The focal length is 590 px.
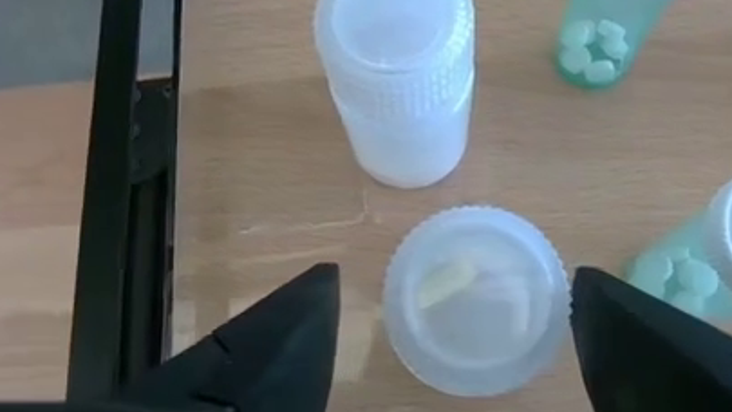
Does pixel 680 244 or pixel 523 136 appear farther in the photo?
pixel 523 136

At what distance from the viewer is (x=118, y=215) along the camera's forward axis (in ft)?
0.446

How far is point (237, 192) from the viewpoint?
17.2 centimetres

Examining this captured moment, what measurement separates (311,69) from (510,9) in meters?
0.064

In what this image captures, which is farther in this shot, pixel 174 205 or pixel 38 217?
pixel 38 217

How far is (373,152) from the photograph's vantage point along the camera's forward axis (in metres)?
0.144

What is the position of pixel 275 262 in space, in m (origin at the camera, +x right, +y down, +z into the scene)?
(-0.025, 0.016, 0.165)

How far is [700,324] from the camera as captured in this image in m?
0.076

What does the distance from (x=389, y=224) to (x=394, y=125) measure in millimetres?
46

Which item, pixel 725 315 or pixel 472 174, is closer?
pixel 725 315

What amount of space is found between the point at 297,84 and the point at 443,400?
0.101 meters

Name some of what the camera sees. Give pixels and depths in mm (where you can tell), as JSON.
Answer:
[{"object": "squat white bottle", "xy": [396, 60], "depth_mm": 109}, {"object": "small clear white-capped bottle", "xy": [472, 299]}]

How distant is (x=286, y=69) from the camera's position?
18.2cm

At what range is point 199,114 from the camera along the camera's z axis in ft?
0.593

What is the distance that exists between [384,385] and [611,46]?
11.0 cm

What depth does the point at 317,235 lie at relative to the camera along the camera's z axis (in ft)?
0.543

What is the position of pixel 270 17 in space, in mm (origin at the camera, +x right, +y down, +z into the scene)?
(-30, -60, 188)

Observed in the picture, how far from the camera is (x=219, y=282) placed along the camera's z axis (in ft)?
0.542
